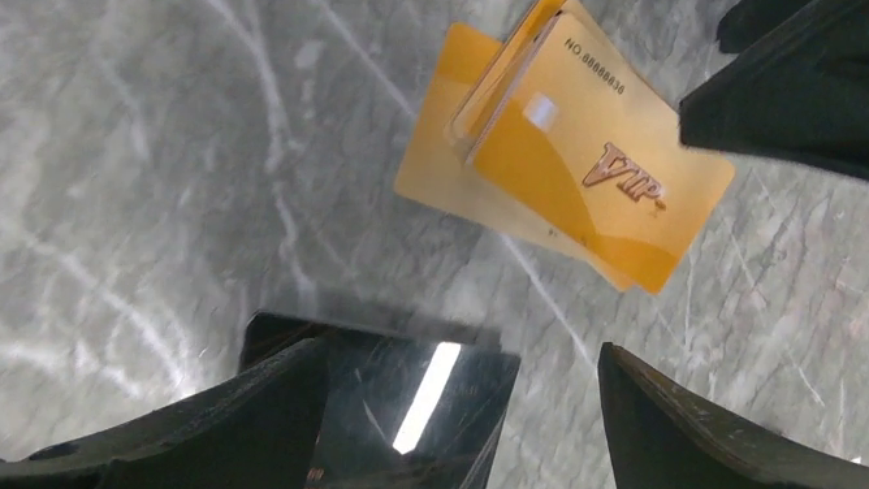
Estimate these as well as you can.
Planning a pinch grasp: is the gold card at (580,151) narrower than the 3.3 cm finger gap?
No
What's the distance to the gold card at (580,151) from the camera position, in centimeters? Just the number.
17.8
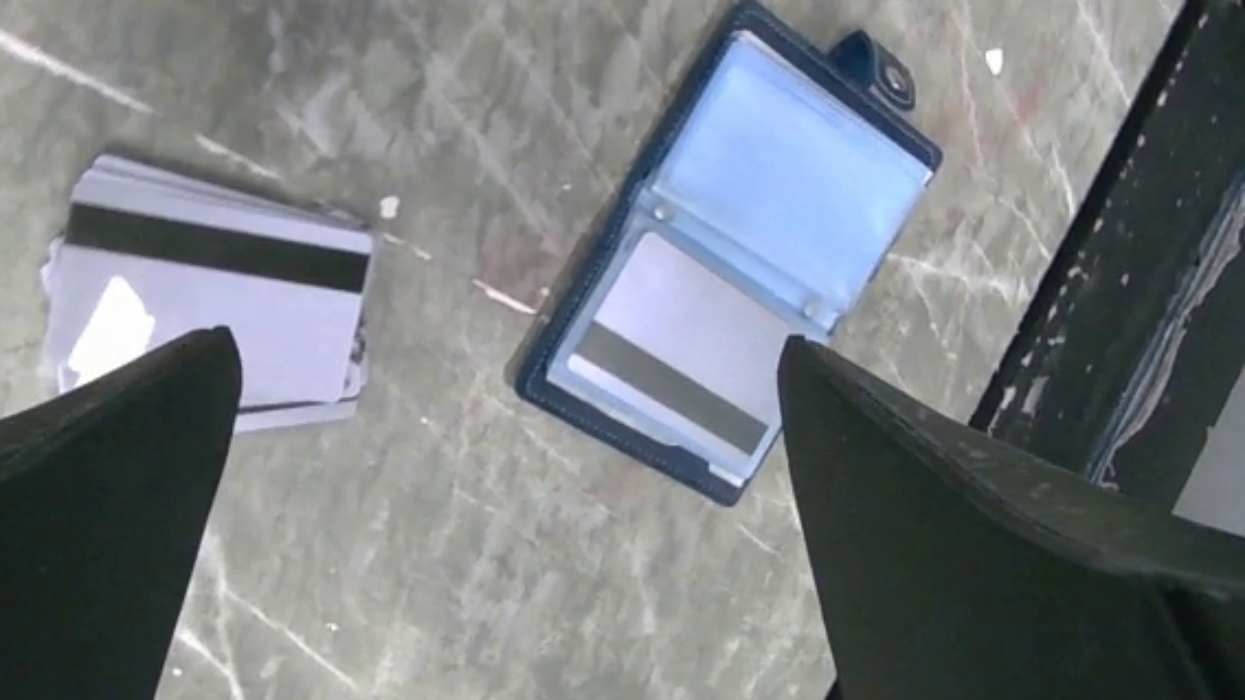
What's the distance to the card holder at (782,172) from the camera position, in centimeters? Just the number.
33.6
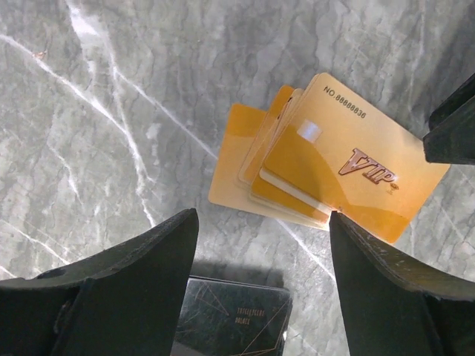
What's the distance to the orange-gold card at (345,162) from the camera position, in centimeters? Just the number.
16.3
